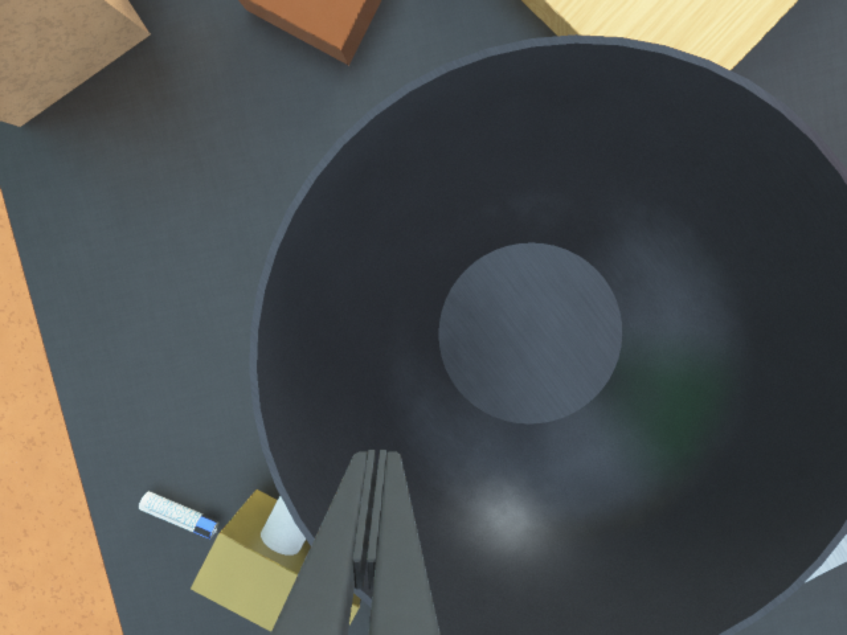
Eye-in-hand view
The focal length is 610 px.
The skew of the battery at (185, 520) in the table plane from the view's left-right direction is 23°.
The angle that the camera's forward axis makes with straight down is 6°.
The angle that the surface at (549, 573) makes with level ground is 63°.
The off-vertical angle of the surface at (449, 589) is 15°.
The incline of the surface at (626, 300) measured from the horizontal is 35°.
